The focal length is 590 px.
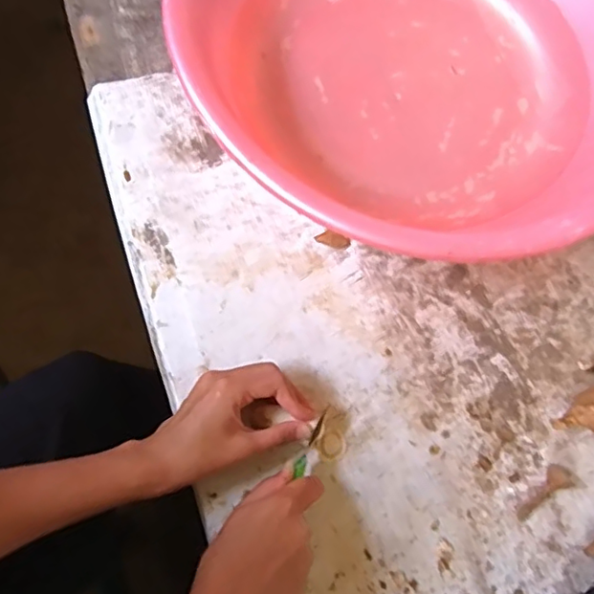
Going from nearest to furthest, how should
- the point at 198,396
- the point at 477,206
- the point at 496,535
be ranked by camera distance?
the point at 198,396
the point at 496,535
the point at 477,206

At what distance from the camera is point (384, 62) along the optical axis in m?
0.558

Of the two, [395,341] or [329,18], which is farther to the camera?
[329,18]

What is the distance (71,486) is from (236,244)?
0.775 ft

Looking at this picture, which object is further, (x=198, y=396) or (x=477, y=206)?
(x=477, y=206)

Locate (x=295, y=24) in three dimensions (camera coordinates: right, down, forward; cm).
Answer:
(-0.3, -26.1, 56.3)

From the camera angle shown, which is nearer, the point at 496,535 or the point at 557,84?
the point at 496,535

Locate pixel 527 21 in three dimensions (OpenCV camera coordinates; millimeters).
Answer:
(223, -267, 583)

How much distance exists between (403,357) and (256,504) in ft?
0.582

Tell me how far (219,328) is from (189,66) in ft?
0.672

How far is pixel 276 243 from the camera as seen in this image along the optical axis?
0.517 m

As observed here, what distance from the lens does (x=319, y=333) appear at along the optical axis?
493mm

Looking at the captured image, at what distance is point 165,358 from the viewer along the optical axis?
0.480 meters

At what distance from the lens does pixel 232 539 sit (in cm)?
38.1

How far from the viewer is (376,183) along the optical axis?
1.743 feet

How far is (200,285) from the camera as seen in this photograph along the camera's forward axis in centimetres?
49.7

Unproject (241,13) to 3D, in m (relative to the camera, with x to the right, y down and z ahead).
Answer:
(-0.050, -0.254, 0.526)

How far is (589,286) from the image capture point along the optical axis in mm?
539

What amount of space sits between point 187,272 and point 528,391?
0.986ft

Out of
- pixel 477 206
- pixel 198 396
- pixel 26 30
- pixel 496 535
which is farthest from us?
pixel 26 30

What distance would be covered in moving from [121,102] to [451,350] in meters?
0.371

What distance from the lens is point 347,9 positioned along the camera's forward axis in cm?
57.7

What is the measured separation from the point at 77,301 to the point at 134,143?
58.1 centimetres
